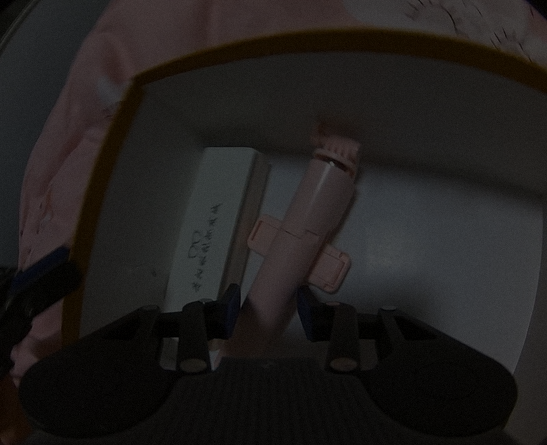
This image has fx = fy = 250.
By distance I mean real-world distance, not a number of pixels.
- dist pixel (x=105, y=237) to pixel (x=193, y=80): 11.1 centimeters
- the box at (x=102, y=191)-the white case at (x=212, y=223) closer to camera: the box
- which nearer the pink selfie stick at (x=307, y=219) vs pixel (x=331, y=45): pixel (x=331, y=45)
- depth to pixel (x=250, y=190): 17.7 centimeters
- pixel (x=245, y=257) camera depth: 18.8 centimeters
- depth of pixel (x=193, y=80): 12.8 centimeters
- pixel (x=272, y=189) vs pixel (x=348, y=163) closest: pixel (x=348, y=163)
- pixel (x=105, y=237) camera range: 13.9 centimeters
